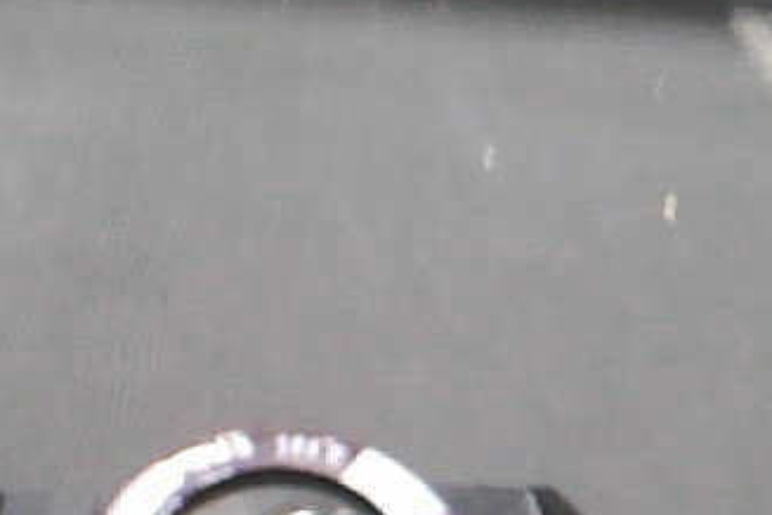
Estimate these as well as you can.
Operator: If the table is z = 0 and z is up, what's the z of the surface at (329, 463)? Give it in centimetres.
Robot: approximately 28.7 centimeters
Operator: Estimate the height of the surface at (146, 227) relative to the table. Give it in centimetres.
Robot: approximately 0.0 centimeters
